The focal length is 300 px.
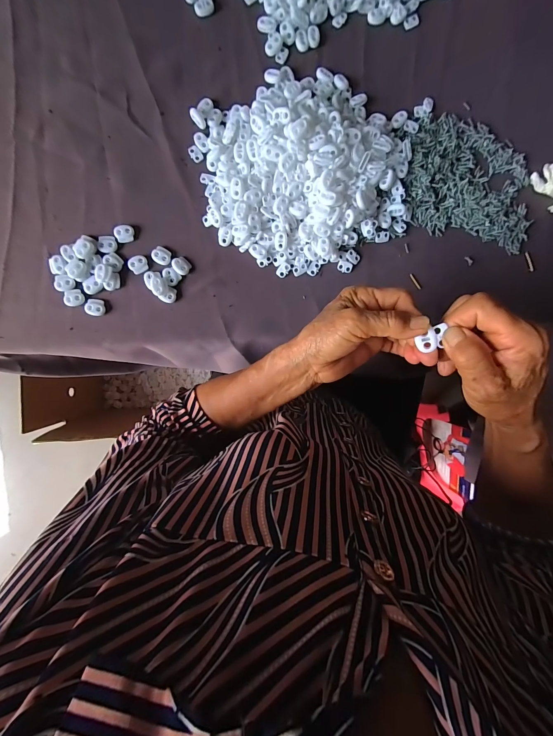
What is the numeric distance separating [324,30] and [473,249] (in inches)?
12.79

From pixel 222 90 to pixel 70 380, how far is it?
0.675 metres

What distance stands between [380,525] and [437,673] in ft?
0.266

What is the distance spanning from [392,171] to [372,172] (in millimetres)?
32

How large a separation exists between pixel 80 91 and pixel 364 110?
330mm

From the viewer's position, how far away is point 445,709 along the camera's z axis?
0.379 feet

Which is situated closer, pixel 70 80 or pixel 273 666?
pixel 273 666

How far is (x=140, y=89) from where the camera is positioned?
0.340m

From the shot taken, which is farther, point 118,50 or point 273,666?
point 118,50

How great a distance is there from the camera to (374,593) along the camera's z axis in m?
0.153

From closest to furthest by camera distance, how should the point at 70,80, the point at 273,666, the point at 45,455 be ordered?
the point at 273,666
the point at 70,80
the point at 45,455

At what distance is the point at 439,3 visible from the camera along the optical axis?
1.194ft

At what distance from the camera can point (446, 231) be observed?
0.387 metres

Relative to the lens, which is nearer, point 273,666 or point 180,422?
point 273,666

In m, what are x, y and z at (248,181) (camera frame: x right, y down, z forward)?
(-0.032, -0.214, 0.339)

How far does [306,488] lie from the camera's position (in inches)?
8.14

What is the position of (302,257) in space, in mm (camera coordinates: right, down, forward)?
(32, -137, 367)

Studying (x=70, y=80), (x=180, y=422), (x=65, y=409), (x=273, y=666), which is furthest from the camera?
(x=65, y=409)

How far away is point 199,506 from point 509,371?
9.01 inches

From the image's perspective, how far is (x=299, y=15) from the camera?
0.345m

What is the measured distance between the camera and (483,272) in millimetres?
396

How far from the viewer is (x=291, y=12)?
34.4cm

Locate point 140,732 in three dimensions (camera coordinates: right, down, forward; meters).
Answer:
(-0.046, 0.124, 0.100)
